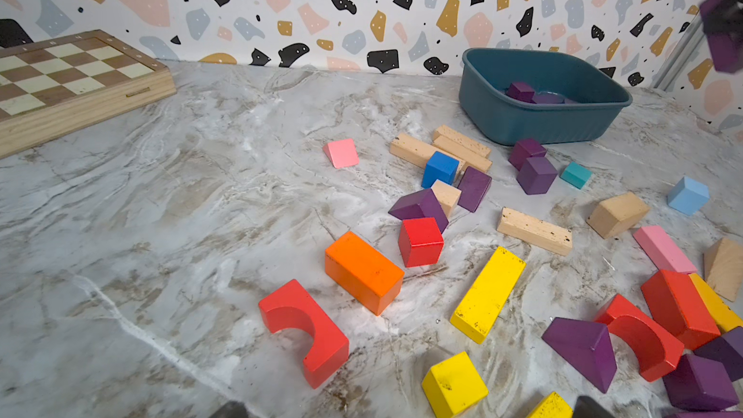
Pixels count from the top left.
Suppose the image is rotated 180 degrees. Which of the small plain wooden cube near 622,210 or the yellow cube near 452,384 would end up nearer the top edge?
the yellow cube
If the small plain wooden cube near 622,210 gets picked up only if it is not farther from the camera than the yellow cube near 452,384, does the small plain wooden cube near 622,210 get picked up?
no
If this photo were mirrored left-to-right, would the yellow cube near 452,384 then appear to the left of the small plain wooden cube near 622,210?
no
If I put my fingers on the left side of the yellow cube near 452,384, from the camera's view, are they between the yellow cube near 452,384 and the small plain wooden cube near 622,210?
no
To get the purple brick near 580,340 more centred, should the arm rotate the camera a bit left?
no
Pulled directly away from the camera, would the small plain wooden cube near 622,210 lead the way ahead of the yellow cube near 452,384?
yes
